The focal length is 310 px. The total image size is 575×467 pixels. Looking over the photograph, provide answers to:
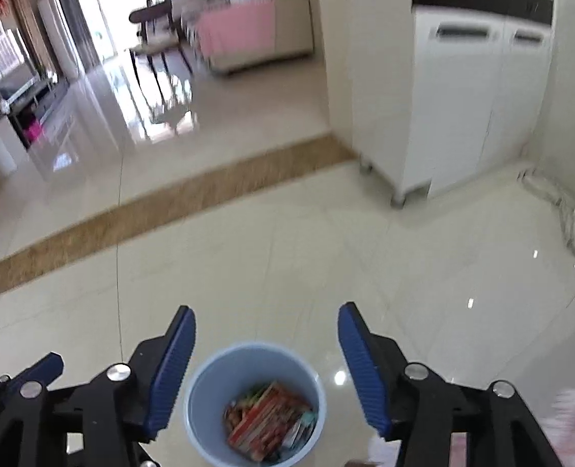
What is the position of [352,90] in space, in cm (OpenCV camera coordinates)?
(24.3, -51.4, 103.7)

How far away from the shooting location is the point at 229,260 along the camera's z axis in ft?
3.304

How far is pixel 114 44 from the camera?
12.875ft

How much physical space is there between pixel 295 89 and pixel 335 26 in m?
0.950

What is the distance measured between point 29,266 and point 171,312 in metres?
0.889

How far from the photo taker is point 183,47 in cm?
266.1

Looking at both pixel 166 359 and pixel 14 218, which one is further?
pixel 14 218

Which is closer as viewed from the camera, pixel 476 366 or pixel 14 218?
pixel 476 366

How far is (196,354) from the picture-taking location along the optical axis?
795 mm

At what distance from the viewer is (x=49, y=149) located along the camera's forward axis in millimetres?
2011

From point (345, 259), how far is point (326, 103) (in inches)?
43.04

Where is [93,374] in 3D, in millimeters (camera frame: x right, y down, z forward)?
(-589, 439, 759)

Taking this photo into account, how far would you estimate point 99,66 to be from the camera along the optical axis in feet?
12.659

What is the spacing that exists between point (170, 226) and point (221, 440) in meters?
0.833

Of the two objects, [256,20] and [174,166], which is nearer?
[174,166]

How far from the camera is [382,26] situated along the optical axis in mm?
699

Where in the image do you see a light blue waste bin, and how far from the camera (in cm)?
(201, 406), 50.1 cm

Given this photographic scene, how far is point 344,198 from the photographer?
44.86 inches
